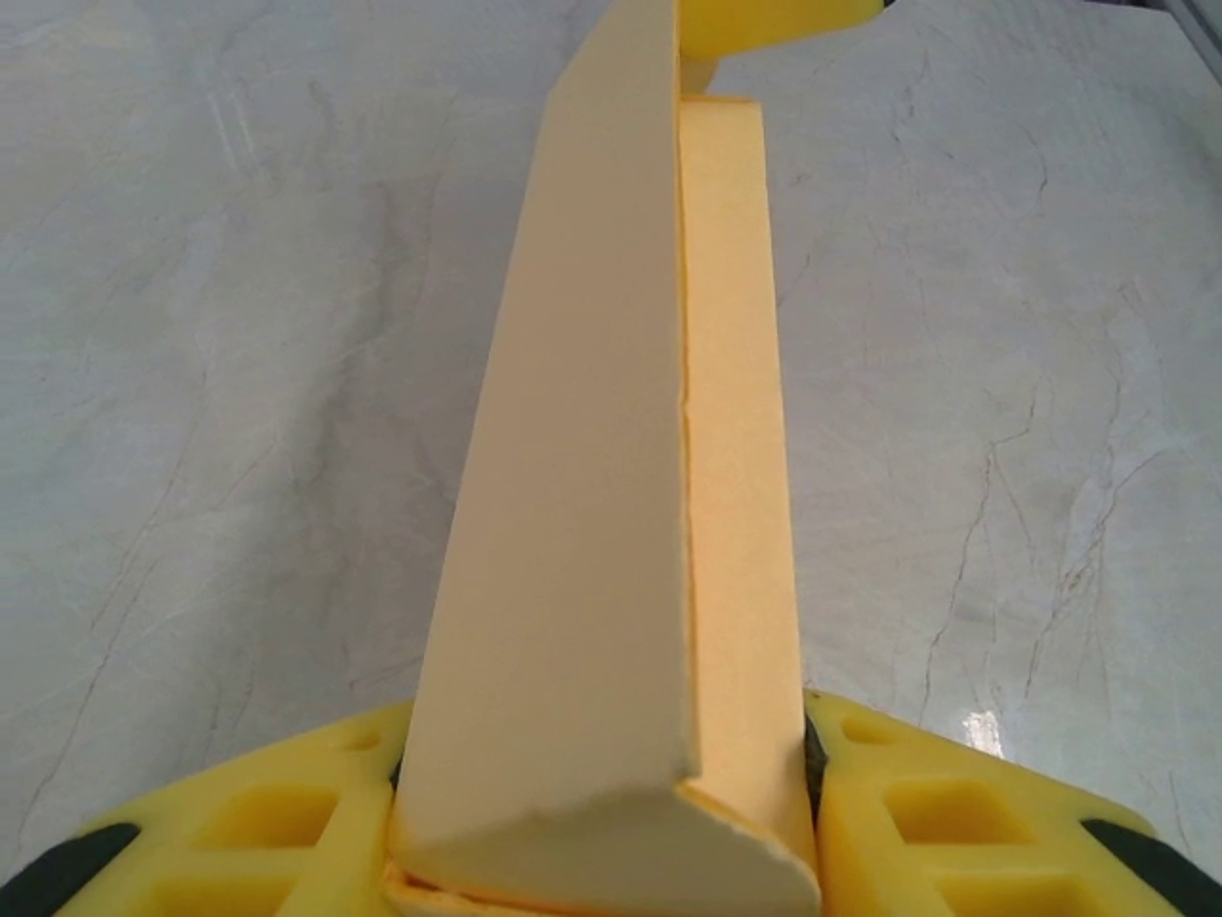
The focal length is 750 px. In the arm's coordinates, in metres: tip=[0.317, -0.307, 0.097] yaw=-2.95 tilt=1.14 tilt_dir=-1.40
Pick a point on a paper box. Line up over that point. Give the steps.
Paper box: pixel (592, 480)
Spot straight below the gripper: (606, 744)
Error right in the image ≈ -0.003 m
Error up in the image ≈ 0.017 m
Image right, in the arm's axes = (cos(yaw), sin(yaw)) = (cos(-2.95), sin(-2.95)) = (-0.982, -0.190)
Image up, in the arm's axes = (-sin(yaw), cos(yaw)) = (0.190, -0.982)
Move = error right × image right + error up × image up = -0.003 × (-0.982, -0.190) + 0.017 × (0.190, -0.982) = (0.006, -0.016) m
New position = tip + move = (0.317, -0.307) + (0.006, -0.016) = (0.323, -0.323) m
Length of the move = √(0.006² + (-0.016)²) = 0.017 m
Lined up before the move (within 0.02 m)? 0.017 < 0.02, so yes
